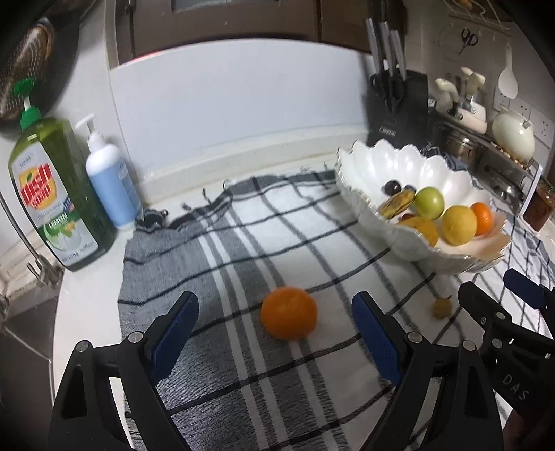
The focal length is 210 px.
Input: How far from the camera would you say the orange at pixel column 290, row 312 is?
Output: 0.152 m
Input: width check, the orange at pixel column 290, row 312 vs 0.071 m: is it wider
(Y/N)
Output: N
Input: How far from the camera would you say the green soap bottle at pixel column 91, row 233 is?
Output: 0.217 m
